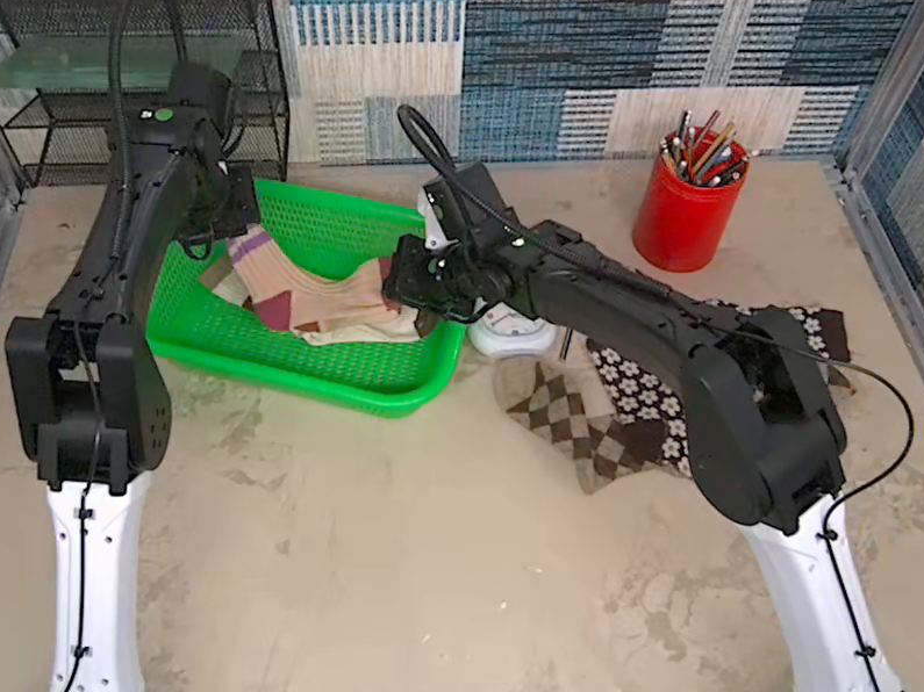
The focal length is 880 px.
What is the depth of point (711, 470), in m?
0.60
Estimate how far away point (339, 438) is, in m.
0.96
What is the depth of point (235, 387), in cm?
101.1
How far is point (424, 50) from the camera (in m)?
1.13
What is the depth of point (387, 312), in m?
0.96
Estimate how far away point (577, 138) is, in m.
1.24
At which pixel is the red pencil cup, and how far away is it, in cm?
(685, 201), 101.0 cm
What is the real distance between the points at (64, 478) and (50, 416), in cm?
5.3
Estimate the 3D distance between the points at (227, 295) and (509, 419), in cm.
36.9
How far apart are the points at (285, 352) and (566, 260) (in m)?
0.45
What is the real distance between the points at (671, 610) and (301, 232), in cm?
59.3
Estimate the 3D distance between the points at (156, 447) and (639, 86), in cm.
81.4
